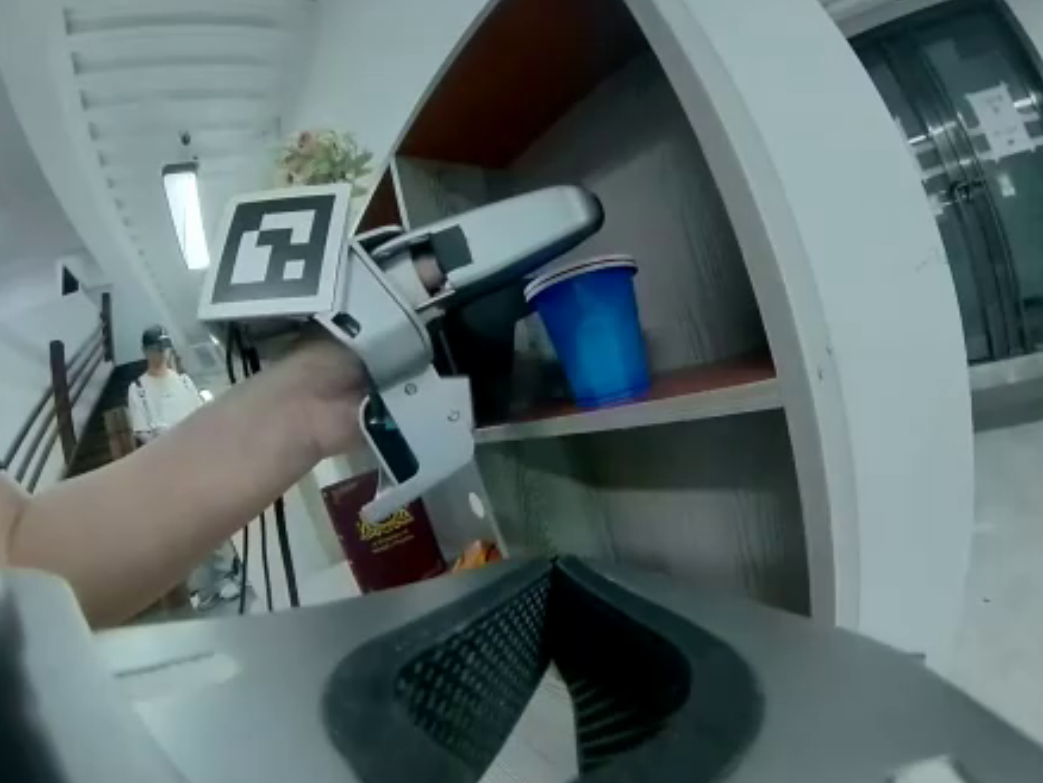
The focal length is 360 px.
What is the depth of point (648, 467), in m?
0.343
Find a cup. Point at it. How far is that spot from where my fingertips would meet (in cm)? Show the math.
Where the fingertips would meet: at (536, 558), depth ≈ 10.7 cm
Cup: at (594, 334), depth ≈ 20.8 cm
Ahead = object depth − fingertip depth = 20.8 − 10.7 = 10.1 cm
Right of the fingertips ≈ 2.8 cm
Down from the fingertips ≈ -8.5 cm
Total distance = √(ahead² + right² + down²) = √(10.1² + 2.8² + (-8.5)²) = 13.5 cm
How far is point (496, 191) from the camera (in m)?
0.369
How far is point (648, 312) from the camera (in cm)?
30.2
